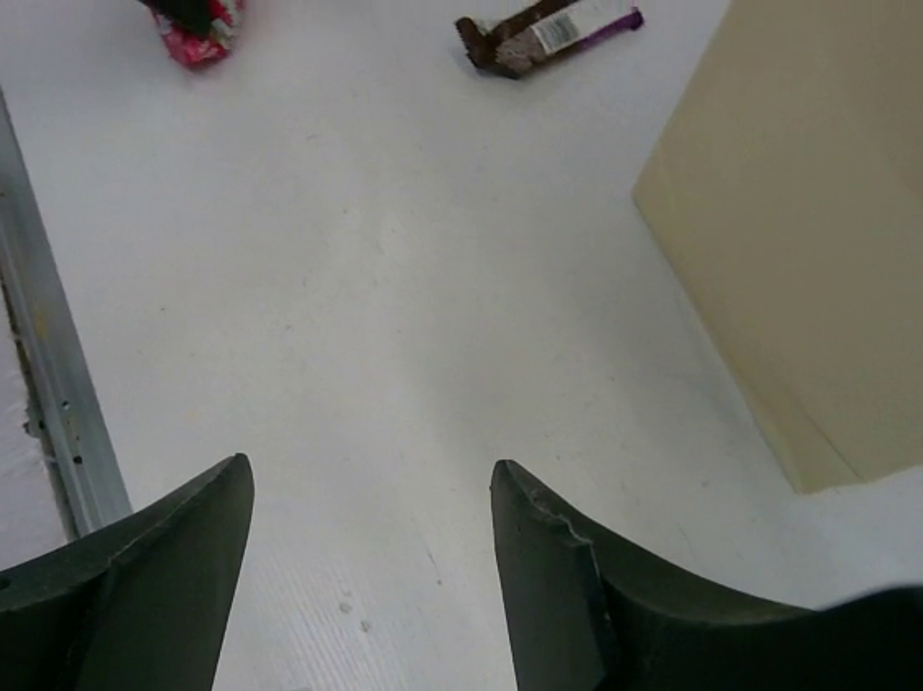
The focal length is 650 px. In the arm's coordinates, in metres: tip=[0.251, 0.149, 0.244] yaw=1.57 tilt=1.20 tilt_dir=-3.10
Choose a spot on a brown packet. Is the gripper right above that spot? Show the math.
Brown packet: pixel (549, 32)
Going straight down, the gripper lands at: (425, 554)
Offset right in the picture: about 0.086 m
Offset up in the picture: about 0.338 m
Picture right, in the arm's axes = (cos(yaw), sin(yaw)) = (cos(1.57), sin(1.57)) = (0.001, 1.000)
Picture up, in the arm's axes = (-sin(yaw), cos(yaw)) = (-1.000, 0.001)
Move = offset right * picture right + offset up * picture up = 0.086 * (0.001, 1.000) + 0.338 * (-1.000, 0.001) = (-0.338, 0.086) m
Goal = tip + move = (0.251, 0.149) + (-0.338, 0.086) = (-0.087, 0.235) m
Distance to move = sqrt((-0.338)^2 + 0.086^2) = 0.349 m
Lined up (within 0.02 m)? 0.349 >= 0.02, so no
